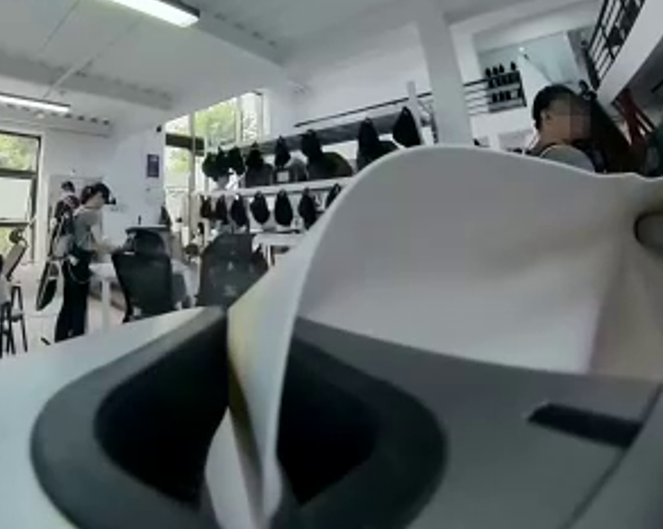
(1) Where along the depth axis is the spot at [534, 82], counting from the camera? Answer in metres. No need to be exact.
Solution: 7.2m
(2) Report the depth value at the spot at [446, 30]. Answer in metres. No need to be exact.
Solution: 2.2m
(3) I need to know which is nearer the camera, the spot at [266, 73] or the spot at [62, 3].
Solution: The spot at [62, 3]
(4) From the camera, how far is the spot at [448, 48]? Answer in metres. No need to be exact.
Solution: 2.2m
